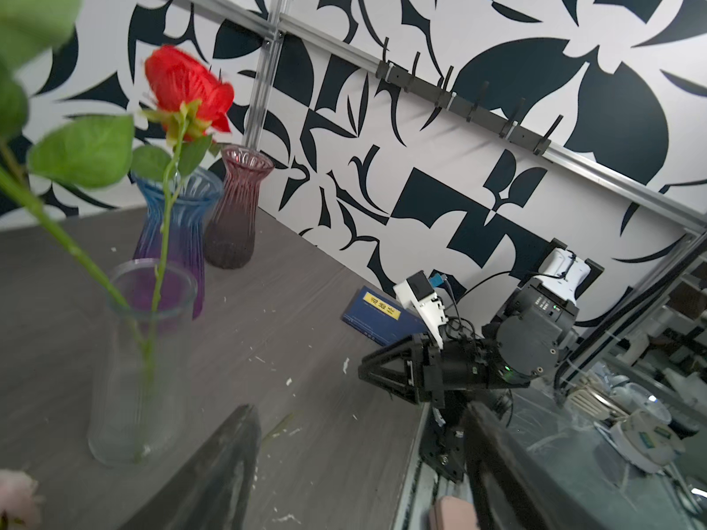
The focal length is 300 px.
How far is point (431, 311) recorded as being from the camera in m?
0.384

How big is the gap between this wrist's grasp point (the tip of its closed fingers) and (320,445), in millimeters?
372

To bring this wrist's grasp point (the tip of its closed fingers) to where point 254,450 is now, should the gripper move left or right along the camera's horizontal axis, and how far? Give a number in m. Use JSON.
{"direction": "left", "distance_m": 0.033}

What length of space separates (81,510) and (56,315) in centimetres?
24.6

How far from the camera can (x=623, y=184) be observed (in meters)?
0.564

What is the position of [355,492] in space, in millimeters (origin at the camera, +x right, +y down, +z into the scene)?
(3, 271, 389)

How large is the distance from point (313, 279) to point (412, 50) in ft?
1.771

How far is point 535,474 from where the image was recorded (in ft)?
0.204

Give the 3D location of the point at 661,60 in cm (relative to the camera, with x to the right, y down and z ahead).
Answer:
(54.7, -34.1, 50.5)

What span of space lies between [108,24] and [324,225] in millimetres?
576

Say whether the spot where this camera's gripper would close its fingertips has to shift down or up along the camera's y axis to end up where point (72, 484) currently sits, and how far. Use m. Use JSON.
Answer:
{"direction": "down", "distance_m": 0.149}

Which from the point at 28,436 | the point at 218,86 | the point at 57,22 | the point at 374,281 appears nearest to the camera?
the point at 57,22

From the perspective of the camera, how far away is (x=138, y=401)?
0.290 m

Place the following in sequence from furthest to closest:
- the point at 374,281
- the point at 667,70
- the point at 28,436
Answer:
the point at 374,281 → the point at 667,70 → the point at 28,436

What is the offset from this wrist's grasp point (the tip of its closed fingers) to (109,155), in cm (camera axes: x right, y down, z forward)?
(-12.9, -10.2, 6.0)

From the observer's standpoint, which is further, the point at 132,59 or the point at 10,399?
the point at 132,59

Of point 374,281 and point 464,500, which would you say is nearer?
point 464,500

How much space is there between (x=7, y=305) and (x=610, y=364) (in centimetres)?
134.3

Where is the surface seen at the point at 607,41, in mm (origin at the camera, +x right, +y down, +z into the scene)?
(469, -386, 524)

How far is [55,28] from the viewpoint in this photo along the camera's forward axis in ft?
0.352

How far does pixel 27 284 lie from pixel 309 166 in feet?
2.001

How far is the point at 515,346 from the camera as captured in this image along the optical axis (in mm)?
296

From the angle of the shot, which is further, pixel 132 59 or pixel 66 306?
pixel 132 59

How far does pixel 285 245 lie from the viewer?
2.544ft

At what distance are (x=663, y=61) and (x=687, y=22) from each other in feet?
0.183

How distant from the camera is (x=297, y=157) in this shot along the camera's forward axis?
851 millimetres

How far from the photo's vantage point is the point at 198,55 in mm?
641
